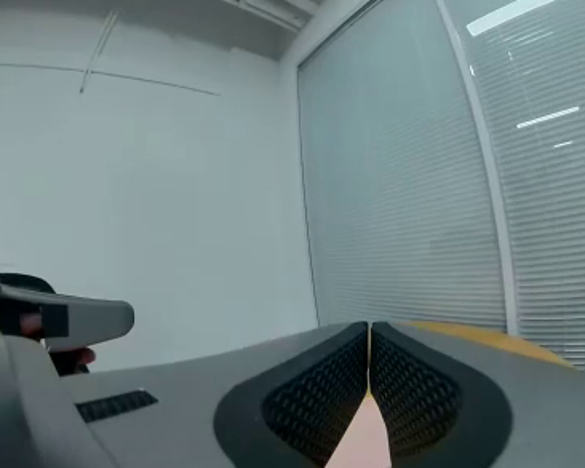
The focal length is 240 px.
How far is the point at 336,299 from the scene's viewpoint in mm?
1275

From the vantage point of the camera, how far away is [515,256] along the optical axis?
493 mm

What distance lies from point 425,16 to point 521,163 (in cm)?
76.7

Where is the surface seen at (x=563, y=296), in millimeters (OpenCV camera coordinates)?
(687, 206, 374)

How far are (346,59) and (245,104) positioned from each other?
0.77m

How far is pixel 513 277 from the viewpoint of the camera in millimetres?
496

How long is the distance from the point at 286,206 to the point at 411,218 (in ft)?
2.94

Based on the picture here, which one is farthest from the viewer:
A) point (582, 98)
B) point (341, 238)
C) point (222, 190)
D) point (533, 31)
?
point (222, 190)

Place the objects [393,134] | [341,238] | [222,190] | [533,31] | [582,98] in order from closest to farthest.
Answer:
[582,98]
[533,31]
[393,134]
[341,238]
[222,190]

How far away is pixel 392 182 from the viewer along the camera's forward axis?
35.75 inches

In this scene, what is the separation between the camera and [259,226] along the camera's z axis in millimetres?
1515

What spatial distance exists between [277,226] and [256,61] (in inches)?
50.18

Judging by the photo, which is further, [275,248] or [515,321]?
[275,248]

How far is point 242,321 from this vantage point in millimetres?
1383

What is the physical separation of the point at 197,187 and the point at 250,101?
0.71 metres

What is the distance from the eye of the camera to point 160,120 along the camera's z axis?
1327 mm

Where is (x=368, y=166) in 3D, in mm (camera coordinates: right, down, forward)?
(330, -302, 1018)

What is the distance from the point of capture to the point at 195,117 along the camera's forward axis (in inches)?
56.03

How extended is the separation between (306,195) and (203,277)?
2.387 feet

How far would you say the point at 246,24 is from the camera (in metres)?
1.65

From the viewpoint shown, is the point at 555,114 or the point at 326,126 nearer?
the point at 555,114

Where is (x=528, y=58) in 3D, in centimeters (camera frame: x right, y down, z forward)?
(65.3, -52.3, 36.1)
